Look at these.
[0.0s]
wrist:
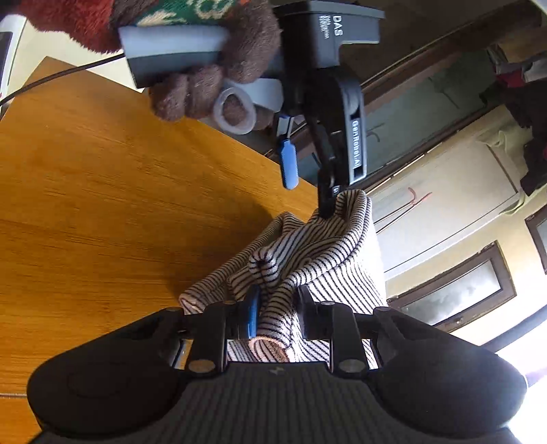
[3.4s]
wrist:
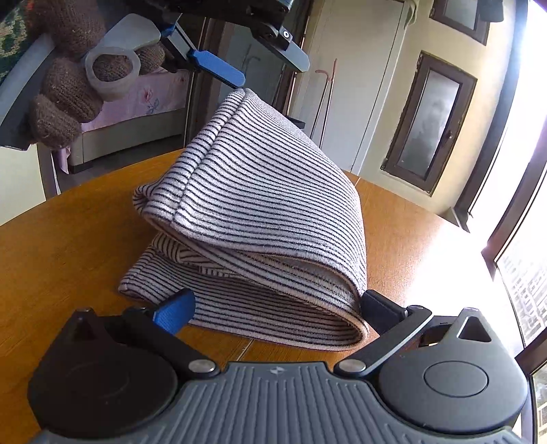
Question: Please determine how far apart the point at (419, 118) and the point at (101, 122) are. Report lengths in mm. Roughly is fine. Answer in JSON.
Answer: {"value_mm": 2157}

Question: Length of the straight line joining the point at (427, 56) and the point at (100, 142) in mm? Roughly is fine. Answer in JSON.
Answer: {"value_mm": 2294}

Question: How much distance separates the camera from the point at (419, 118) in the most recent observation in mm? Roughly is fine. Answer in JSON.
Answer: {"value_mm": 1540}

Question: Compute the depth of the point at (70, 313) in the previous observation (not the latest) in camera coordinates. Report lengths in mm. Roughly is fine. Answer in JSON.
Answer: {"value_mm": 113}

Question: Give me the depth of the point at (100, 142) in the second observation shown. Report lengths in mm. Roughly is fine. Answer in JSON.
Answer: {"value_mm": 1228}

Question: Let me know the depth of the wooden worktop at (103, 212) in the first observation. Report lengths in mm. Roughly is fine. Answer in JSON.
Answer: {"value_mm": 158}

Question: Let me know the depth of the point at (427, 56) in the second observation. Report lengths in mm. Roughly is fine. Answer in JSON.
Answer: {"value_mm": 1260}

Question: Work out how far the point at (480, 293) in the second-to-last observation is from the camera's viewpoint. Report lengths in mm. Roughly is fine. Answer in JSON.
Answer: {"value_mm": 1428}

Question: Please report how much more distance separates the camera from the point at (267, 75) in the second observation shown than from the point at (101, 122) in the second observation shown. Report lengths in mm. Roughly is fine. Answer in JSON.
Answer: {"value_mm": 568}

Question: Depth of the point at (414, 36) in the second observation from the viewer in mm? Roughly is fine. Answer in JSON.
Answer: {"value_mm": 1213}

